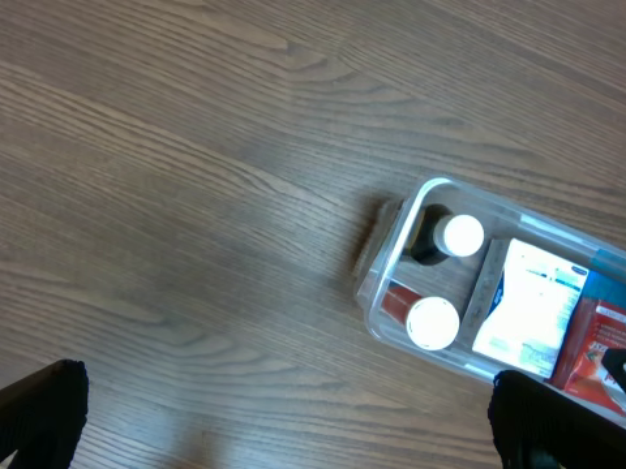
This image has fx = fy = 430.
Input: How far should the hand move laterally to line up with the white cap near (x=432, y=321)?
Output: 0.093 m right
Input: depth from camera for the white cap near (x=432, y=321)
Output: 0.270 m
